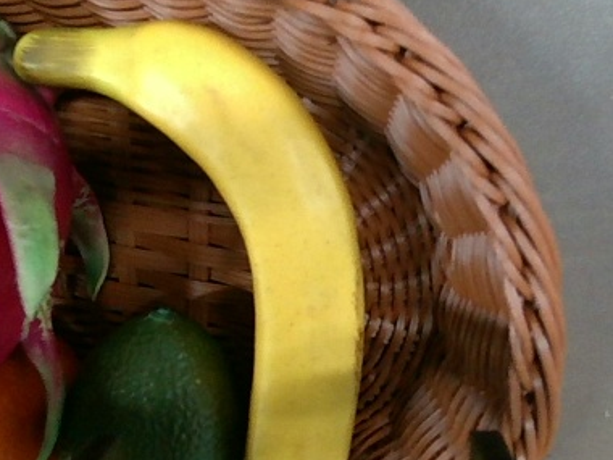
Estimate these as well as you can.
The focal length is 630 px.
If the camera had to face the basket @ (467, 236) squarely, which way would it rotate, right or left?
right
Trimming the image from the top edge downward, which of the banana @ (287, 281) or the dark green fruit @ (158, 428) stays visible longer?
the dark green fruit
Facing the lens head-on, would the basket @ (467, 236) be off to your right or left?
left
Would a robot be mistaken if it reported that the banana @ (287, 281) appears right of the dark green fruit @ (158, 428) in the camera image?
no
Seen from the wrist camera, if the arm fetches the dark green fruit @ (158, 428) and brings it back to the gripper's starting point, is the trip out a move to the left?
yes
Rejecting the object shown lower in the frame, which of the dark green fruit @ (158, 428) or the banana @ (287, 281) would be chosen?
the banana
